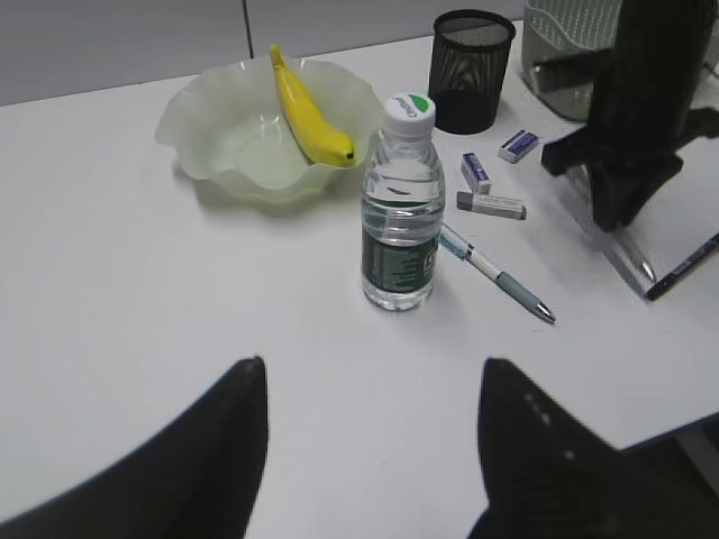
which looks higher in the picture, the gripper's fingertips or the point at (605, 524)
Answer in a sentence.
In the picture, the gripper's fingertips appear higher than the point at (605, 524).
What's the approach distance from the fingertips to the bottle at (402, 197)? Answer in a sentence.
Counting only the direction the gripper points, the bottle at (402, 197) is ahead of the jaw tips by 241 mm.
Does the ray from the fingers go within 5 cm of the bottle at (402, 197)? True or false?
true
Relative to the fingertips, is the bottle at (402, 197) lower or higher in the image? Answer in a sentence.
In the image, the bottle at (402, 197) appears higher than the fingertips.
